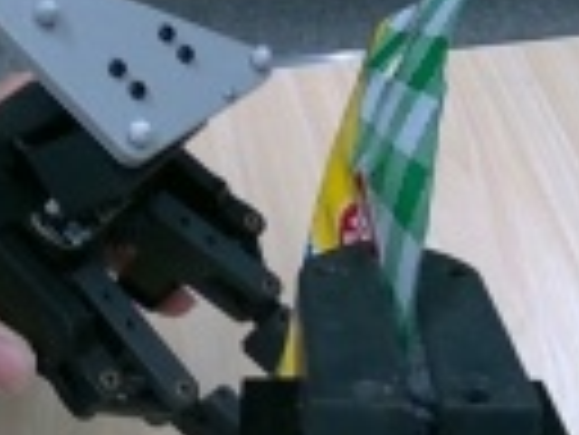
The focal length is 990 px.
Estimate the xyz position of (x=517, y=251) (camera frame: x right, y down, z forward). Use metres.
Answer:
(0.105, 0.016, 0.450)

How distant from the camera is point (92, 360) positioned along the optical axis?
0.888ft

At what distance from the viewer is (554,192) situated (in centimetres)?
47.6

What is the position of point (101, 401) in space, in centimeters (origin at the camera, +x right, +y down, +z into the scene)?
(-5.2, 5.1, 27.1)

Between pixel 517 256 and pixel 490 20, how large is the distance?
105.7 cm

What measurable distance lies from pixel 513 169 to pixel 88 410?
27.7 cm

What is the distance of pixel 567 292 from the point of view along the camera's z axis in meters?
0.437

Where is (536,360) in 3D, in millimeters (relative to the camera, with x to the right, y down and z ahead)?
(104, 60, 412)

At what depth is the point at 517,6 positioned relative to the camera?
146.8cm

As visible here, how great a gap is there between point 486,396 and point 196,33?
19.2cm

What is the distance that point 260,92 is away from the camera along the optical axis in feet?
1.678

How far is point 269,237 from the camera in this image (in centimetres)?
44.9

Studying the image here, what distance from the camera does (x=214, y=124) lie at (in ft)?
1.625

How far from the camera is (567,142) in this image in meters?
0.497

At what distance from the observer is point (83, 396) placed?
0.274m
